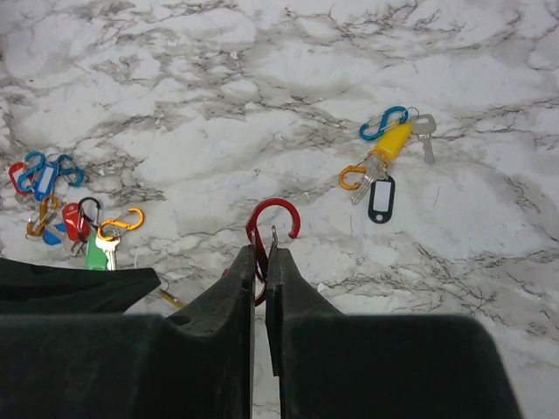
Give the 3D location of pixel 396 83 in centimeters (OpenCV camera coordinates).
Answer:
(12.0, -13.3, 35.6)

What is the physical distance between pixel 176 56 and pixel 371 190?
28.6 centimetres

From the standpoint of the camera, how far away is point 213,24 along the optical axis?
0.419m

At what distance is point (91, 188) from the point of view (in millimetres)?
391

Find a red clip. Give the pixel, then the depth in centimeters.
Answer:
(272, 218), 34.4 centimeters

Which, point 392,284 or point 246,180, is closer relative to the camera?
point 392,284

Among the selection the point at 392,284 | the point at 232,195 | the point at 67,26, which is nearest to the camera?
the point at 392,284

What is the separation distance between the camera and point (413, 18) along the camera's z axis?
37.2 cm

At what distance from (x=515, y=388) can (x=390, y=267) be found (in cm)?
13.3

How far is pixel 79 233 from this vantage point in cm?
36.9

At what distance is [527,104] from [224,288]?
1.194 ft

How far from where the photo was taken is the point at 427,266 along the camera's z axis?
12.09 inches

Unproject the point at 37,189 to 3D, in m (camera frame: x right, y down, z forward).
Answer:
(-0.286, -0.025, 0.399)

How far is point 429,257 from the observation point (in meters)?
0.309

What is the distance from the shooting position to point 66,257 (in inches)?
14.75

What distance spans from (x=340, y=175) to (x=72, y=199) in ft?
0.994

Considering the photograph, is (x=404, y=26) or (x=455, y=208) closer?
(x=455, y=208)

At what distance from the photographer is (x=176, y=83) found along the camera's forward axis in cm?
40.6
